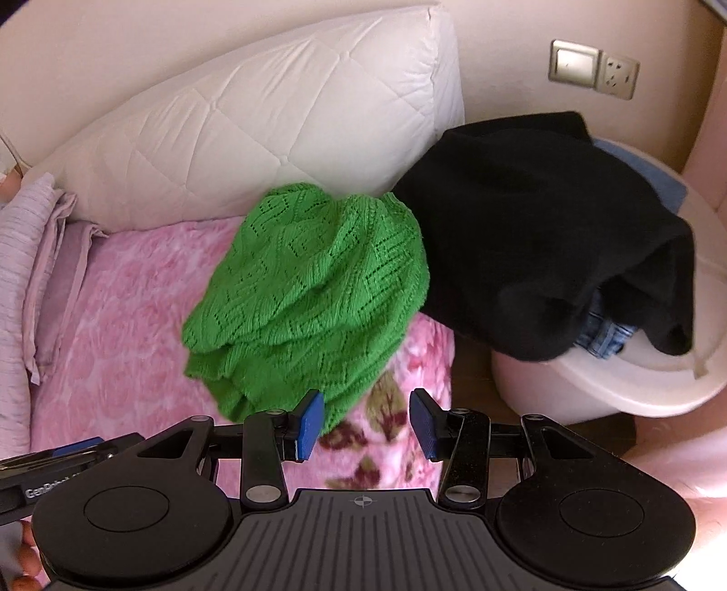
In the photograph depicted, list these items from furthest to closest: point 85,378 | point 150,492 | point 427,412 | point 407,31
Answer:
point 85,378
point 407,31
point 427,412
point 150,492

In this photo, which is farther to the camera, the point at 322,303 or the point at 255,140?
the point at 255,140

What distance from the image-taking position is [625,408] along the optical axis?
0.297 metres

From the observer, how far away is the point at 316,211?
0.472 meters

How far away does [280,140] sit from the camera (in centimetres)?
43.9

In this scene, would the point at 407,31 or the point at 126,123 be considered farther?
the point at 126,123

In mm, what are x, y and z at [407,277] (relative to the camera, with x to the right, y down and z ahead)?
(55, -50, 368)

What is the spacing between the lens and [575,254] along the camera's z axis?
0.248 meters

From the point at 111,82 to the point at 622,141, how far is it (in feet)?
3.862

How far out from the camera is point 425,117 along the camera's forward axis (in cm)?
41.7

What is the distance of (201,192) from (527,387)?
72.3cm

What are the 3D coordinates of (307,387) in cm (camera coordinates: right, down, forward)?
(-5.8, 7.3, 39.4)

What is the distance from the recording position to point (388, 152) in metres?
0.440

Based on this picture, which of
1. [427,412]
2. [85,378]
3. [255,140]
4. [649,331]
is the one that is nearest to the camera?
[427,412]

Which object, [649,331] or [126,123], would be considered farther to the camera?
[126,123]

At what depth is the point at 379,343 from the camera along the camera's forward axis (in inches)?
14.51

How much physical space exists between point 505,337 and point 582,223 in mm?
135

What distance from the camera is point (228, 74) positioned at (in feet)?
1.308

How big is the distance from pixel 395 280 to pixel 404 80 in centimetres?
27.5

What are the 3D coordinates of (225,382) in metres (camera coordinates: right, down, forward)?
(-0.181, 0.080, 0.442)

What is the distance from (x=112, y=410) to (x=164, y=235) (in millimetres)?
394

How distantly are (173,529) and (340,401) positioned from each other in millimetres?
340

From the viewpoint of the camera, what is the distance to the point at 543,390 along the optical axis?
1.823 feet
